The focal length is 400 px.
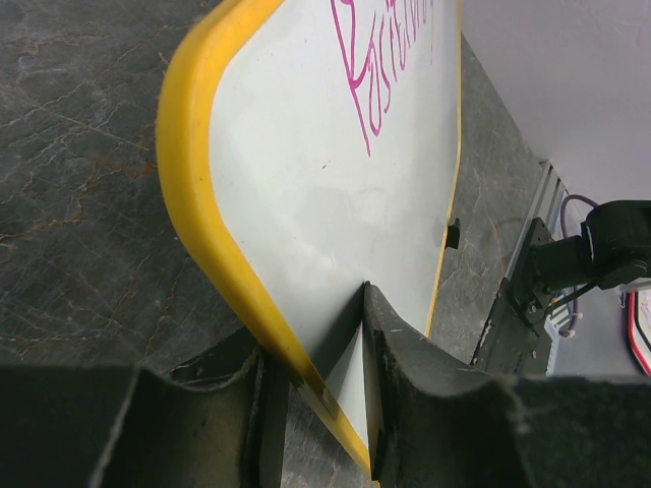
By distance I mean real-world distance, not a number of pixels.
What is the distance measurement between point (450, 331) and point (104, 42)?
13.91 inches

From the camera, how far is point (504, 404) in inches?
1.26

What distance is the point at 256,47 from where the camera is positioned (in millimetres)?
70

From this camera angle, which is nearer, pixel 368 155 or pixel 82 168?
pixel 368 155

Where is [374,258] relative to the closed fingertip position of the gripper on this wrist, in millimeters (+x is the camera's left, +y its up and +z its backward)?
(-19, 14, -6)

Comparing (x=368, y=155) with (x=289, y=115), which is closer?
(x=289, y=115)

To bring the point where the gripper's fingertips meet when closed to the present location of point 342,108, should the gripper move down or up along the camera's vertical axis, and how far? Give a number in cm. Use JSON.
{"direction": "up", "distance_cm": 5.8}

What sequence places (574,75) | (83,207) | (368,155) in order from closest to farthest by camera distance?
(368,155) → (83,207) → (574,75)

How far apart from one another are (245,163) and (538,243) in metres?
0.58

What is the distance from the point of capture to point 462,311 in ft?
1.32

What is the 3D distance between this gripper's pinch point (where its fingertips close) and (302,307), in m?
0.05

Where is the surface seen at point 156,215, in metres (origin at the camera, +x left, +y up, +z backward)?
(0.102, 0.017, -0.230)

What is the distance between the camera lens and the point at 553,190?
2.336ft

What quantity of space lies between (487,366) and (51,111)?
408 mm

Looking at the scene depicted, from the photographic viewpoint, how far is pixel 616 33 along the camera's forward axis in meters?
0.59

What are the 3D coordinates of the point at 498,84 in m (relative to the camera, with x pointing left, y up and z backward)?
(-0.297, 0.285, -0.703)

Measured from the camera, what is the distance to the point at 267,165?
0.254 feet

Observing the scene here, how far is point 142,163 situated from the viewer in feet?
0.77

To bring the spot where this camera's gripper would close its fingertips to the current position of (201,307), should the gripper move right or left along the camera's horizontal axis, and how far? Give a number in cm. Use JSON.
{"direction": "left", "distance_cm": 7.3}

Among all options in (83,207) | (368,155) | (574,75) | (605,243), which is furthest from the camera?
(574,75)

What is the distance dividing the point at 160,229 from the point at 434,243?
7.98 inches

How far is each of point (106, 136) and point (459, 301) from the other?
1.101 feet

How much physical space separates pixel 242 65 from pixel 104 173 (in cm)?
18.8

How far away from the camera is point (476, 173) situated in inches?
20.70

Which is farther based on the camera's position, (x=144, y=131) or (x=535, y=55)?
(x=535, y=55)

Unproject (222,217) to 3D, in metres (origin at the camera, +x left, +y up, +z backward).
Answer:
(0.018, 0.005, -0.065)

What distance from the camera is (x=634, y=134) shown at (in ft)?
2.14
